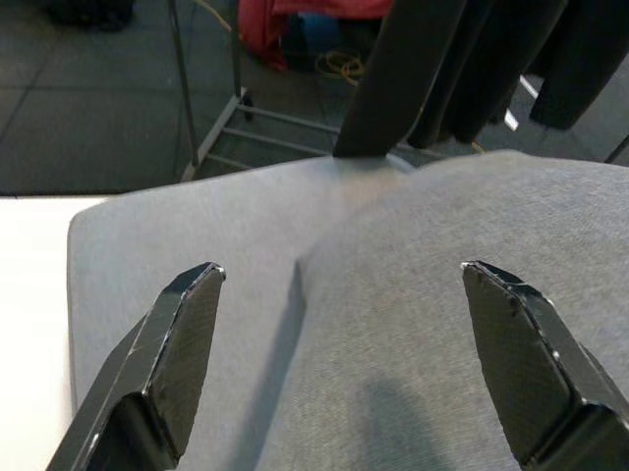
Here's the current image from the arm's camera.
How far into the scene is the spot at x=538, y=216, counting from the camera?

Approximately 193 millimeters.

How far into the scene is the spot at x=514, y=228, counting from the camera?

Approximately 193 millimeters.

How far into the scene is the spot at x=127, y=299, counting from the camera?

Approximately 409 millimeters.

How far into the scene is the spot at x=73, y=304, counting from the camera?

Approximately 403 millimeters.

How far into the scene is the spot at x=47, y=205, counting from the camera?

Approximately 866 millimeters.

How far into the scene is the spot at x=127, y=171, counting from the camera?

Approximately 933 millimeters.

